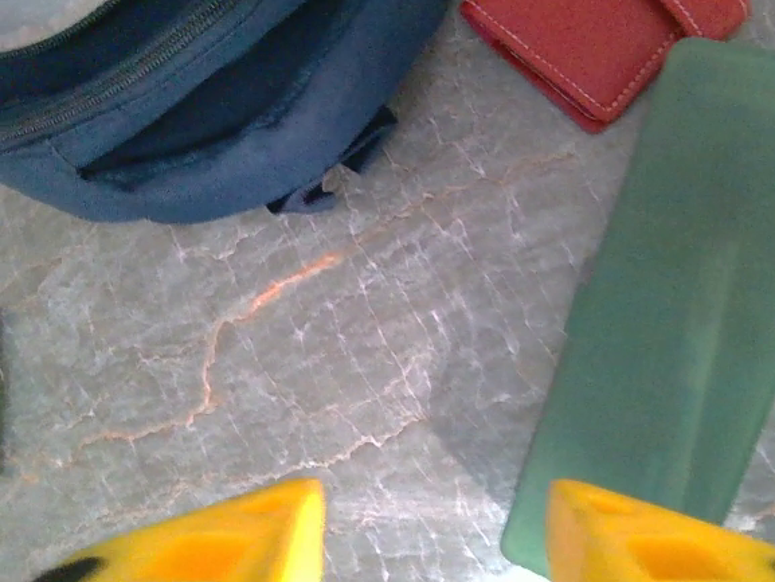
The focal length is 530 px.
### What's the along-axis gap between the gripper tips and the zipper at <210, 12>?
12.9 centimeters

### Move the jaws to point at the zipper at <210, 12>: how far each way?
left: 7.5 centimeters, then up: 8.5 centimeters

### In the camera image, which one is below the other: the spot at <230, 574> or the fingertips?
the spot at <230, 574>

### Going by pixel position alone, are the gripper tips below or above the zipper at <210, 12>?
below

